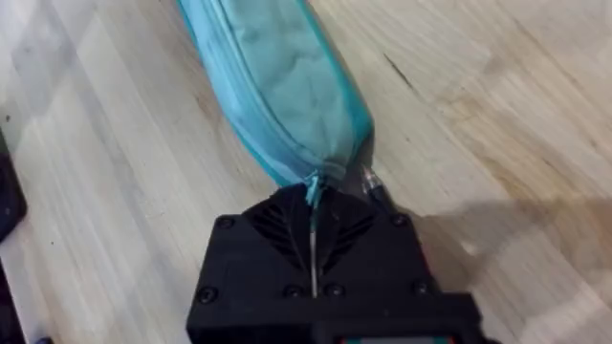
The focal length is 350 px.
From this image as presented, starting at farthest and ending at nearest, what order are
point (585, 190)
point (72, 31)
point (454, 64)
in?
1. point (72, 31)
2. point (454, 64)
3. point (585, 190)

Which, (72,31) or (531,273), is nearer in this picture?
(531,273)

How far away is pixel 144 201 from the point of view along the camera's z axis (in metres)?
0.31

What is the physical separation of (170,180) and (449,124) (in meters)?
0.22

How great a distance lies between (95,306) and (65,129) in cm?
18.1

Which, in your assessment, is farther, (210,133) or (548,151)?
(210,133)

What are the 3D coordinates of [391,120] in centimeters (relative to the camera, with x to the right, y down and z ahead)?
(5.2, -3.0, 22.3)

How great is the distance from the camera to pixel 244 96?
18.5 cm

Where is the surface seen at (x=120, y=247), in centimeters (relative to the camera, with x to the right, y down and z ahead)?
(-17.2, 7.2, 31.5)

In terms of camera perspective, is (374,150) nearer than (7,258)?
Yes

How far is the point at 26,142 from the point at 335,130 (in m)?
0.38

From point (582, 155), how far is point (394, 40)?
0.12 meters

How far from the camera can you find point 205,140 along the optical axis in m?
0.28

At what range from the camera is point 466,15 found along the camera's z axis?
21.0 cm

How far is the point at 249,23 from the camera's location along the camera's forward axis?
0.638 feet

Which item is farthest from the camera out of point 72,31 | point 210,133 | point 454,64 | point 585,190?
point 72,31

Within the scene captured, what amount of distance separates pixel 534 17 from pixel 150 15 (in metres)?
0.31

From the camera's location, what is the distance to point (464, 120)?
20.6 cm

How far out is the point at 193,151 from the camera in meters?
0.29

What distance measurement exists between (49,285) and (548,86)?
45.7 centimetres

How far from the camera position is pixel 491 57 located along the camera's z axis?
0.664 ft

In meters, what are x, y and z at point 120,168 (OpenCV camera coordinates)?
(-0.175, 0.002, 0.323)

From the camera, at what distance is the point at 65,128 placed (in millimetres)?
363
